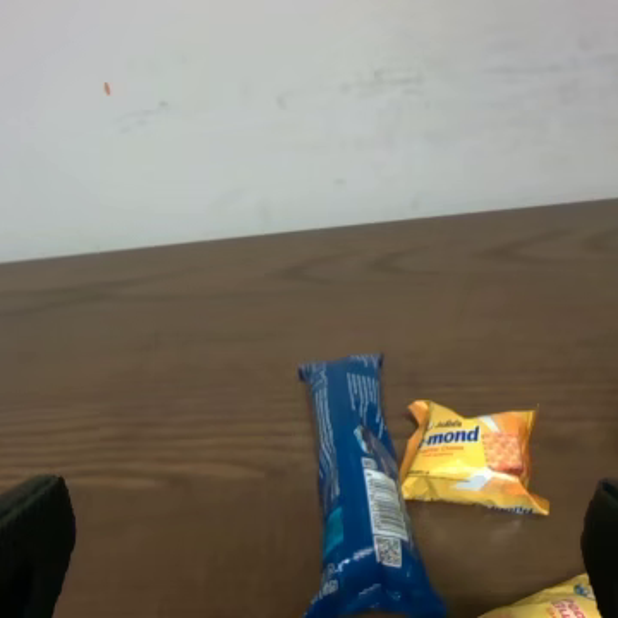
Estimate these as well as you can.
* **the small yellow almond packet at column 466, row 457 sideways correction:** 3 inches to the right
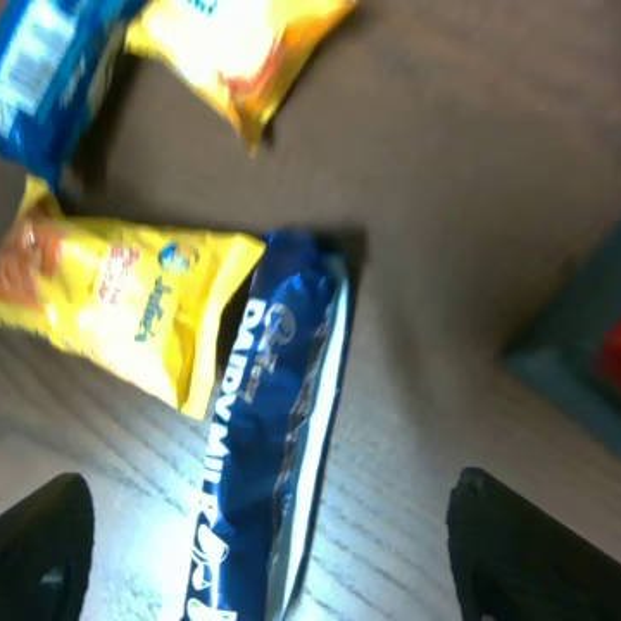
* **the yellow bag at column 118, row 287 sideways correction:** 2 inches to the left
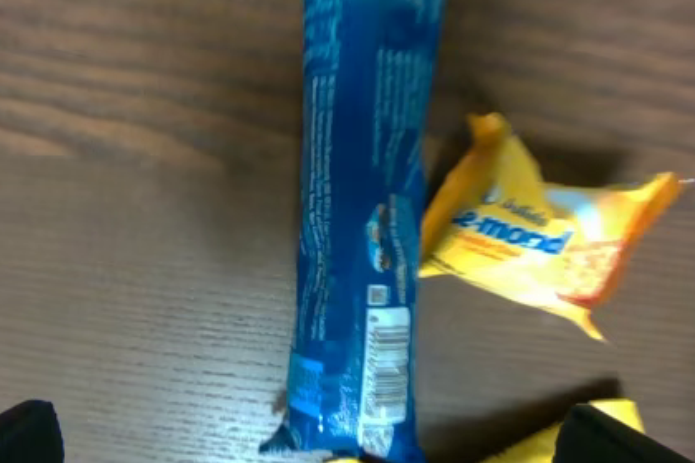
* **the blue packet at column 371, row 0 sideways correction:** 1 inch to the right
